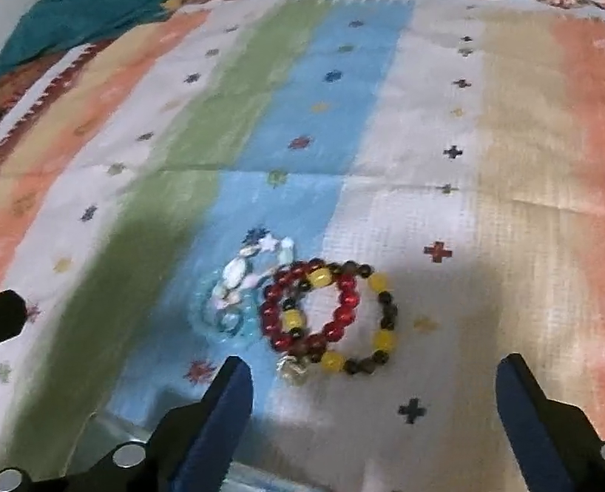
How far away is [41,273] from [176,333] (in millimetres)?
178

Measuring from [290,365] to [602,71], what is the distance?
0.466m

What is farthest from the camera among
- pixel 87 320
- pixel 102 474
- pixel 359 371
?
pixel 87 320

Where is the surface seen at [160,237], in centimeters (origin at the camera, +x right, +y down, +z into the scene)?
(-12.3, -0.8, 37.8)

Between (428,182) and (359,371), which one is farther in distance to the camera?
(428,182)

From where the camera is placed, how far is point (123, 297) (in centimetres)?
34.4

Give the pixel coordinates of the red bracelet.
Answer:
[270, 315]

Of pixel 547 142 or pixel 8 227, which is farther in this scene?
pixel 8 227

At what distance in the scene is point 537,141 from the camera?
0.357 metres

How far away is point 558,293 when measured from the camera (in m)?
0.267

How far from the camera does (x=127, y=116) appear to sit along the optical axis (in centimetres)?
52.1

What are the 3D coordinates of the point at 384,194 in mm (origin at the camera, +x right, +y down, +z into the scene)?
(63, -40, 351)

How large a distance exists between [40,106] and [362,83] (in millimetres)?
525

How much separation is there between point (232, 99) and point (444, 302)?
33.6cm

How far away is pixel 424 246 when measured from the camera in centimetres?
31.2

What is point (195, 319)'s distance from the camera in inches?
12.59

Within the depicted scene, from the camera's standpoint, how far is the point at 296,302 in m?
0.310

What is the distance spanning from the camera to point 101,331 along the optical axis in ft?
1.068
